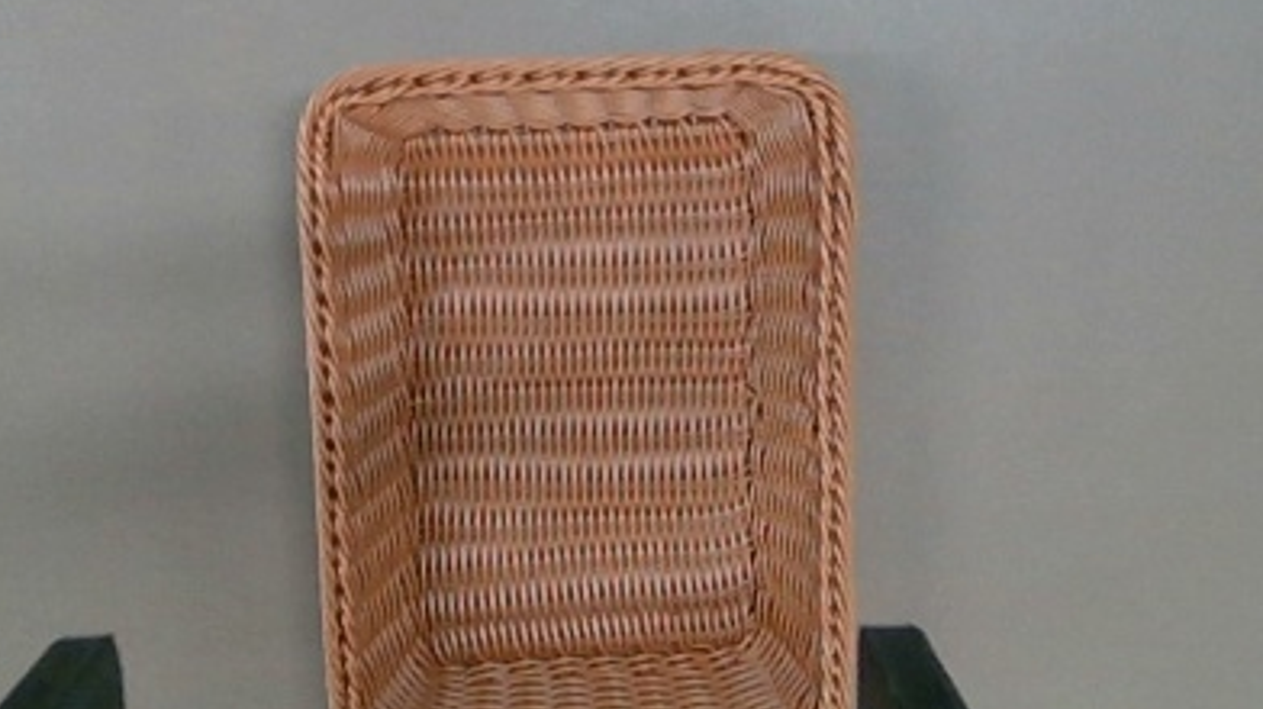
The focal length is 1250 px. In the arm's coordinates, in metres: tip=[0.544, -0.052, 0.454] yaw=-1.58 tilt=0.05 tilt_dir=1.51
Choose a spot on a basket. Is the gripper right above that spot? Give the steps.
Basket: at (578, 259)
Where the gripper would land: (588, 217)
Gap right in the picture ~ -0.005 m
Gap up in the picture ~ -0.020 m
Picture right, in the arm's axes = (cos(yaw), sin(yaw)) = (cos(-1.58), sin(-1.58)) = (-0.009, -1.000)
Picture up, in the arm's axes = (-sin(yaw), cos(yaw)) = (1.000, -0.009)
Move = gap right * picture right + gap up * picture up = -0.005 * (-0.009, -1.000) + (-0.020) * (1.000, -0.009) = (-0.020, 0.005) m
New position = tip + move = (0.544, -0.052) + (-0.020, 0.005) = (0.524, -0.047) m
Distance to move = sqrt((-0.020)**2 + 0.005**2) = 0.021 m
Lined up (within 0.02 m)? 0.021 >= 0.02, so no
